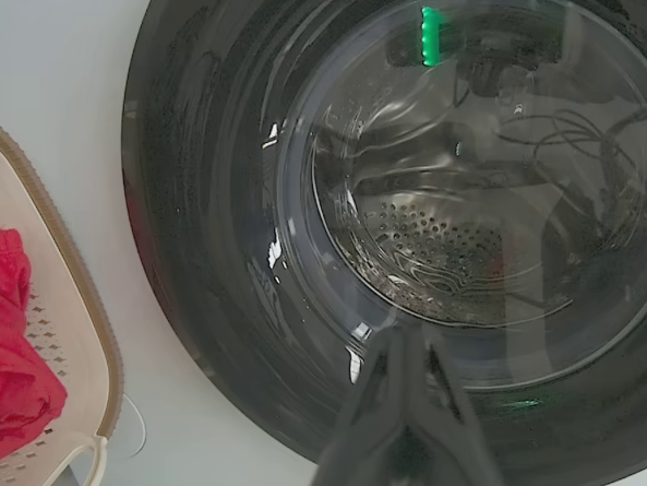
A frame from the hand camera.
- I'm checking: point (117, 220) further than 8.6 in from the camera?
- yep
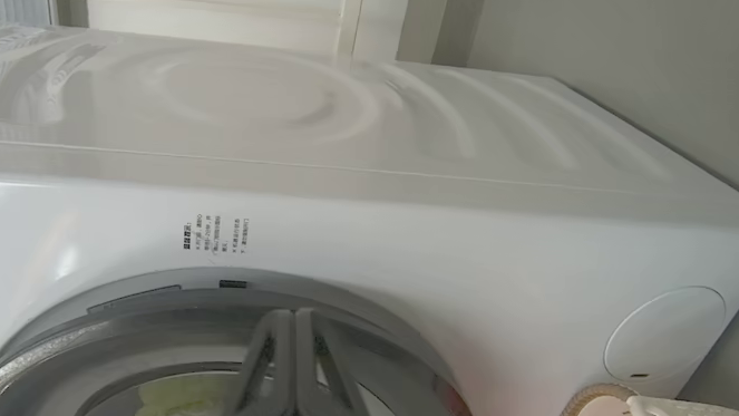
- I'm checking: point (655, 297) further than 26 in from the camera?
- nope
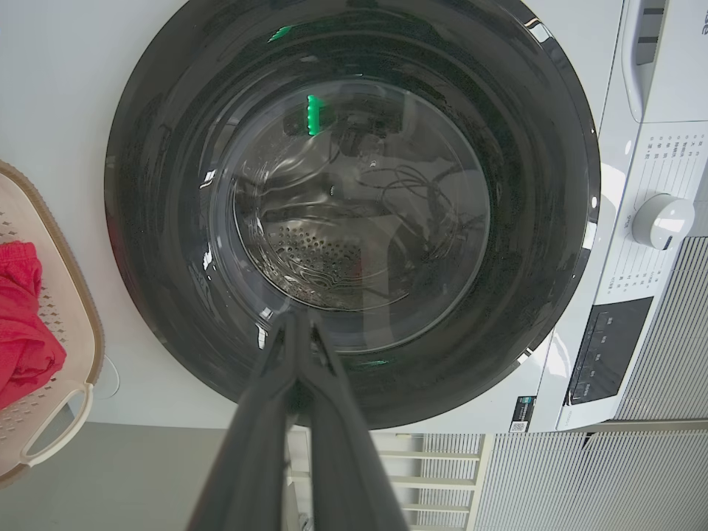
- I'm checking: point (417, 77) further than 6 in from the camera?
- yep
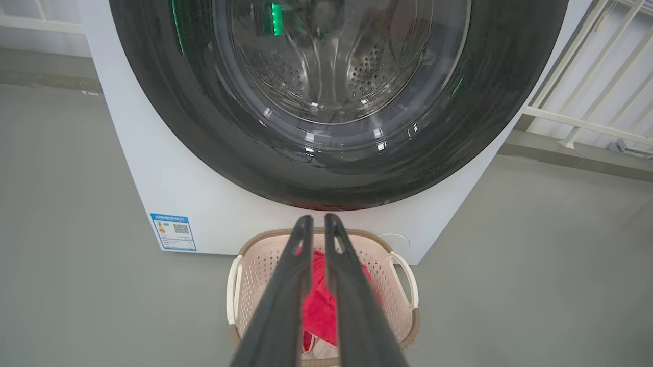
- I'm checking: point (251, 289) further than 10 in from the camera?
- yep
